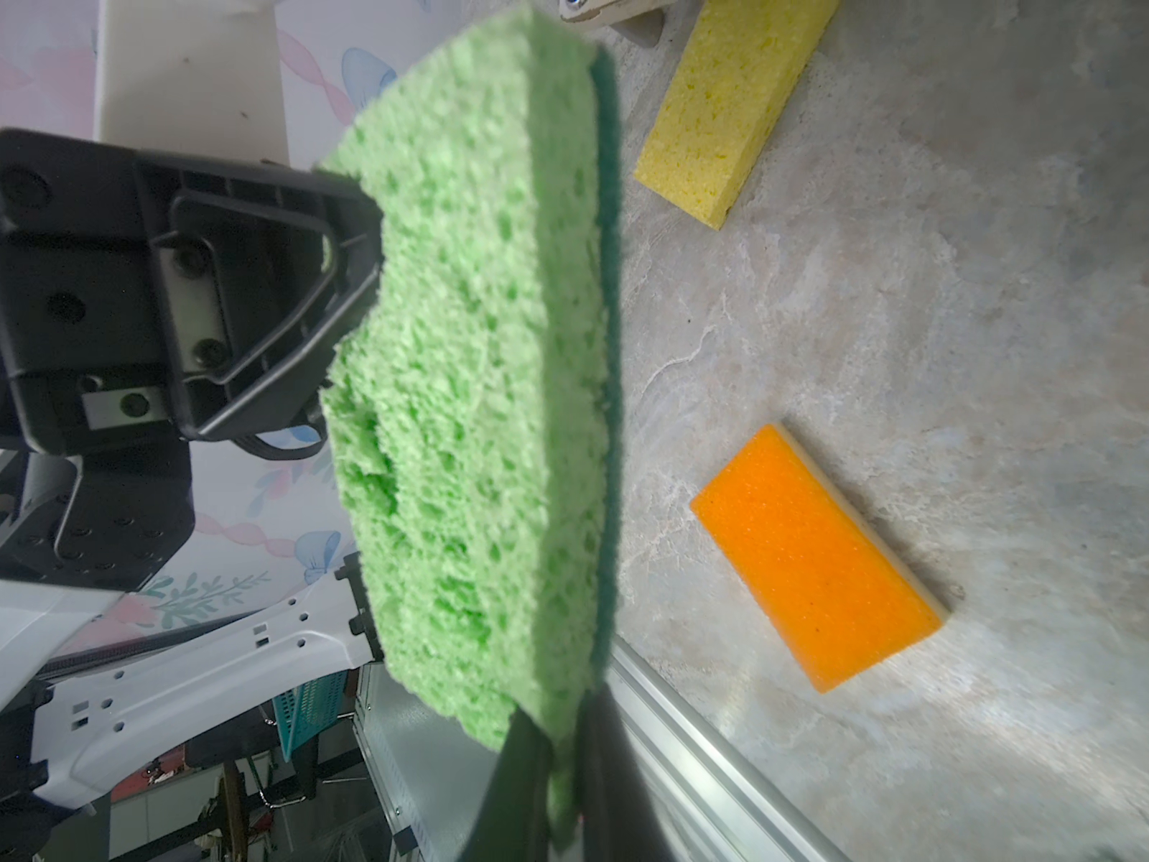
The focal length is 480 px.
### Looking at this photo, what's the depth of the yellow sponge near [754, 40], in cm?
In camera coordinates, the yellow sponge near [754, 40] has a depth of 26.6 cm.

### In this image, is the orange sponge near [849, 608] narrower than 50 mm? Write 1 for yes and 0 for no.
0

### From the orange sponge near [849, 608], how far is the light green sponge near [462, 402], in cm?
In the real scene, the orange sponge near [849, 608] and the light green sponge near [462, 402] are separated by 23.8 cm, point to point.

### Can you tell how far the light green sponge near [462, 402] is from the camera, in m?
In camera coordinates, the light green sponge near [462, 402] has a depth of 0.077 m.

